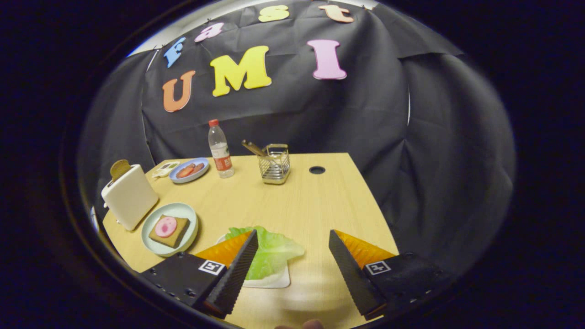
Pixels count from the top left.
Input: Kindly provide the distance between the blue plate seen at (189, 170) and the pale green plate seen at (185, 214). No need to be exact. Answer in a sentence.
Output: A string stretched from the blue plate seen at (189, 170) to the pale green plate seen at (185, 214) would measure 32 cm.
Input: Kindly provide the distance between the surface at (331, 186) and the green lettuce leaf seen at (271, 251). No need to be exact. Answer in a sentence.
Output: A string stretched from the surface at (331, 186) to the green lettuce leaf seen at (271, 251) would measure 28 cm.
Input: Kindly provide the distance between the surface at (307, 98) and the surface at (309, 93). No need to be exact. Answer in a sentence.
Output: A string stretched from the surface at (307, 98) to the surface at (309, 93) would measure 3 cm.
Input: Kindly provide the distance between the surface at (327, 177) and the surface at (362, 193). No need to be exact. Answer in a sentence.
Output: A string stretched from the surface at (327, 177) to the surface at (362, 193) would measure 13 cm.
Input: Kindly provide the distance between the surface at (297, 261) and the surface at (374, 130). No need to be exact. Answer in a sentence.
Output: A string stretched from the surface at (297, 261) to the surface at (374, 130) would measure 78 cm.
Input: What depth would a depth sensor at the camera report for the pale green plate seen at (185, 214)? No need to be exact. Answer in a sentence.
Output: The pale green plate seen at (185, 214) is at a depth of 29 cm.
